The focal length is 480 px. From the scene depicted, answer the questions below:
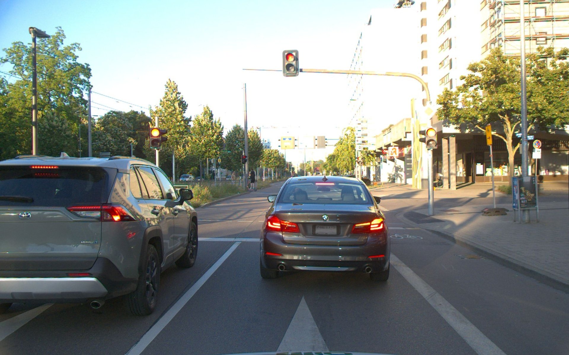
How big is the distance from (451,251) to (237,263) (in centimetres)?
439

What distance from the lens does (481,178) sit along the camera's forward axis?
160ft

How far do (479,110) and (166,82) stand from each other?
71.2ft

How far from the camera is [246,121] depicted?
4658cm

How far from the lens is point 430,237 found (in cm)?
1166

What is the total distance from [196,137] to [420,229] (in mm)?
26698

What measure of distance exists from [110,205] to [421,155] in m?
40.9

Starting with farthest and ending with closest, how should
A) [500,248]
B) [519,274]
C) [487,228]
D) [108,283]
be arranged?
[487,228], [500,248], [519,274], [108,283]

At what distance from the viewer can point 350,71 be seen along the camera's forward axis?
18.1 metres

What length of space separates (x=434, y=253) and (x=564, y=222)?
5481mm

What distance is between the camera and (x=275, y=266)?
6056 mm

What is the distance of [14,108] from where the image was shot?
206 feet

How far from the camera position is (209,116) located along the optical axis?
36.8 m

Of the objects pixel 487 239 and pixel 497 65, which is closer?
pixel 487 239

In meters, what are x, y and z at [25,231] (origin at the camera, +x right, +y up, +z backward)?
(-2.37, -0.49, -4.29)

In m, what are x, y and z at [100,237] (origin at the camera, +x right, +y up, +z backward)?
(-1.69, -0.54, -4.29)

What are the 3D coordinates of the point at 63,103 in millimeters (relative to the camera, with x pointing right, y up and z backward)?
(-34782, 10560, -73889)

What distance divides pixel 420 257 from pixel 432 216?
8.43m

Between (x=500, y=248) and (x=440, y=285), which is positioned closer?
(x=440, y=285)

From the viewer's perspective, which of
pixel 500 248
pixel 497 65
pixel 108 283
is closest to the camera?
pixel 108 283

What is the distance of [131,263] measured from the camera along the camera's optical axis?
15.1ft

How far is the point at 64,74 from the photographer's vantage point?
2522 inches

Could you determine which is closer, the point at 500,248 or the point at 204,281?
the point at 204,281
